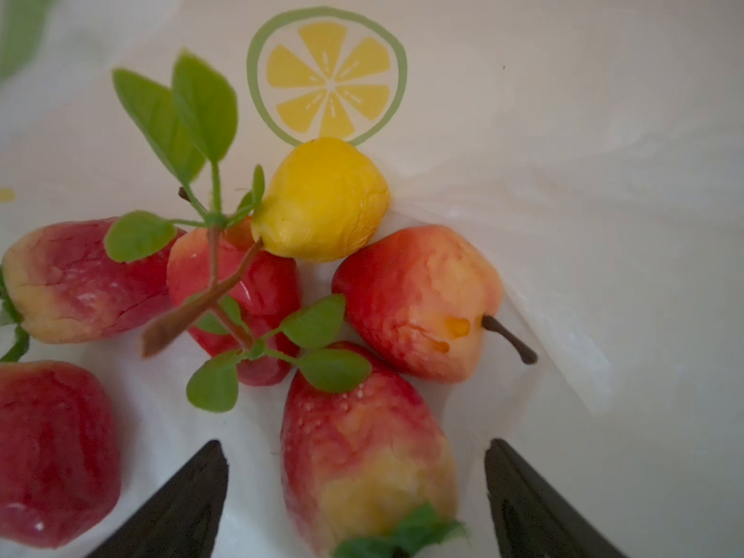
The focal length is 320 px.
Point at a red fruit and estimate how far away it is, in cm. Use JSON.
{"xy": [12, 458], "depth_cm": 11.0}
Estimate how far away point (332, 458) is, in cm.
9.8
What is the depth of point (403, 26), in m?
0.25
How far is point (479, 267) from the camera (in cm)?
12.1
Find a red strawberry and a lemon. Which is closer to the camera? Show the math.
Red strawberry: at (368, 462), depth ≈ 9.6 cm
Lemon: at (318, 216), depth ≈ 12.2 cm
Compare the depths: 9.6 < 12.2
Closer: red strawberry
